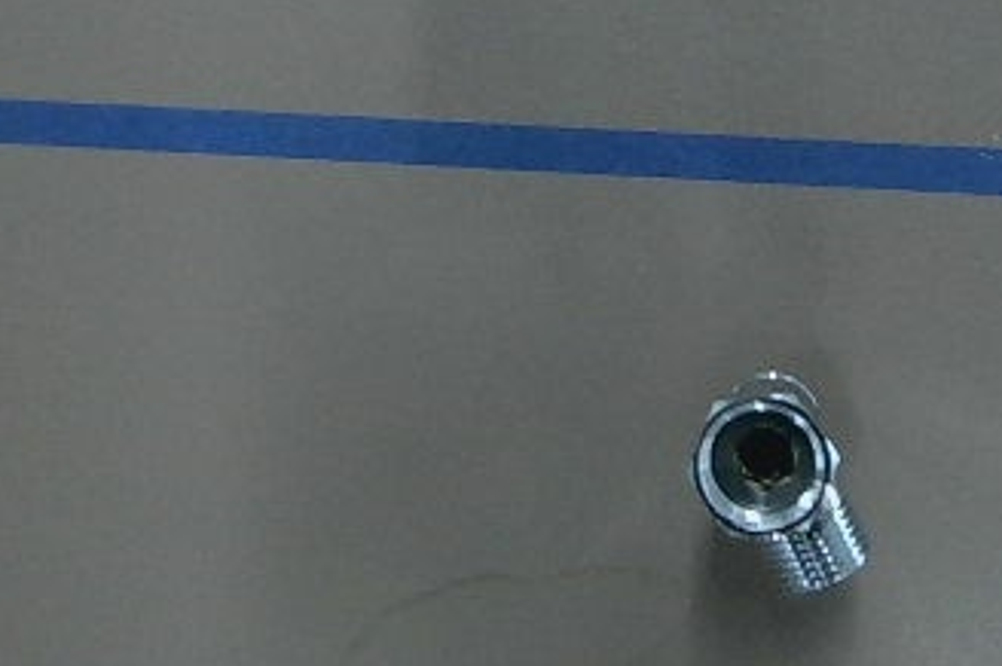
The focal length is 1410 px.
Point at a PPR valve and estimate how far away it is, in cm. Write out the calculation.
Pixel: (762, 462)
Opposite edges: (714, 520), (840, 458)
Size in the image = √((840 − 714)² + (520 − 458)²) = 140 px
True size ≈ 2.5 cm
Distance = focal length × true size ÷ size in the image = 1410 × 2.5 ÷ 140 = 25.2 cm
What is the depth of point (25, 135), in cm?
31.9
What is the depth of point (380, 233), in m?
0.312
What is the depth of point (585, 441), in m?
0.307
